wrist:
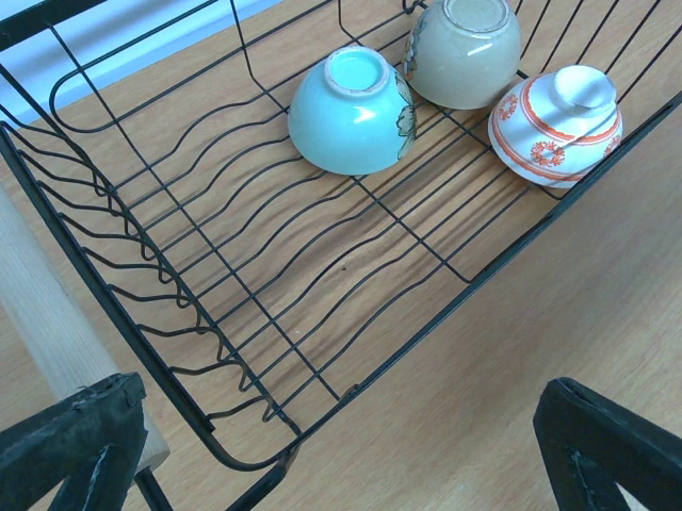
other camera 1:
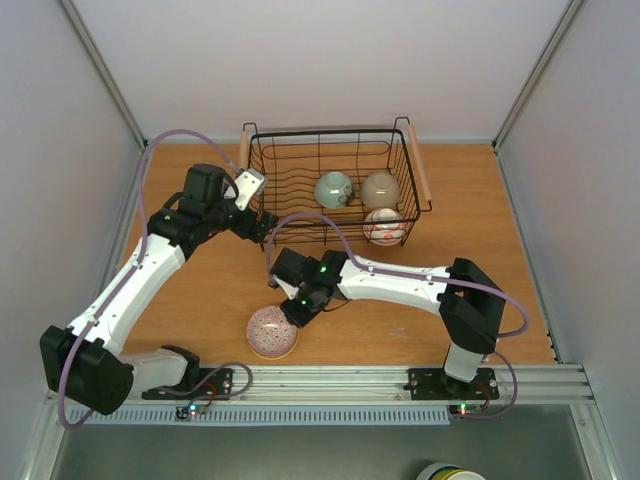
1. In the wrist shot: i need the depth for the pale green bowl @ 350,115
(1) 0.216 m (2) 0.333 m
2
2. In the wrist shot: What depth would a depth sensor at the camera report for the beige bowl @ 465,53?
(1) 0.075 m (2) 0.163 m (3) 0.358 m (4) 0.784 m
3
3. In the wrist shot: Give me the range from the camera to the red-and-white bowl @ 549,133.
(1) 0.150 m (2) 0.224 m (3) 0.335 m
3
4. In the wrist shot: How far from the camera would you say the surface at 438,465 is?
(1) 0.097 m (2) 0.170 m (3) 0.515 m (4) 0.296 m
4
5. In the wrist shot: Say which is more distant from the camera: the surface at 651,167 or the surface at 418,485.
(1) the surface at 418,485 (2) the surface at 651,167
2
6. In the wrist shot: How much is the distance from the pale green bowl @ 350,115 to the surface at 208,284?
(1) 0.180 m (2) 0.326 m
1
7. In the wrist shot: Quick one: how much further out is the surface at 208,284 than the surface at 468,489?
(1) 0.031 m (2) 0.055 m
2
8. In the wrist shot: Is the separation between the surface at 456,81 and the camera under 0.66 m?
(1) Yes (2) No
1
